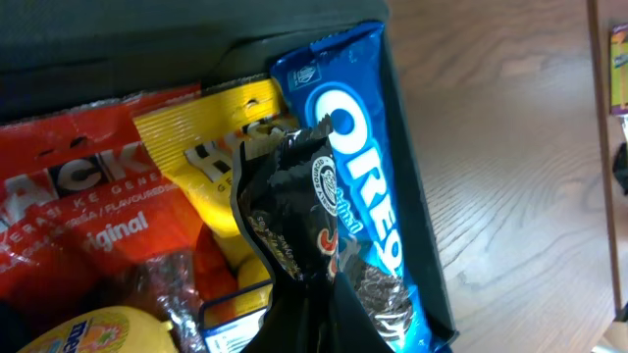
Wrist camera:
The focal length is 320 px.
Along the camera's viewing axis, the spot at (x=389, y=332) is 15.0 centimetres out.
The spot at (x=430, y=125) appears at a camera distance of 28.9 centimetres.
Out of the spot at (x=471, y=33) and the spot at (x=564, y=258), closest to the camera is the spot at (x=471, y=33).
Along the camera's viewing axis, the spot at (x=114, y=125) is 12.3 centimetres out.
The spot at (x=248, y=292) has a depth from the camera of 13.0 centimetres.
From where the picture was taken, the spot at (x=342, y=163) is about 14.1 centimetres away.
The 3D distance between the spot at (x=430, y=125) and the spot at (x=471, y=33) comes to 11.5 centimetres.
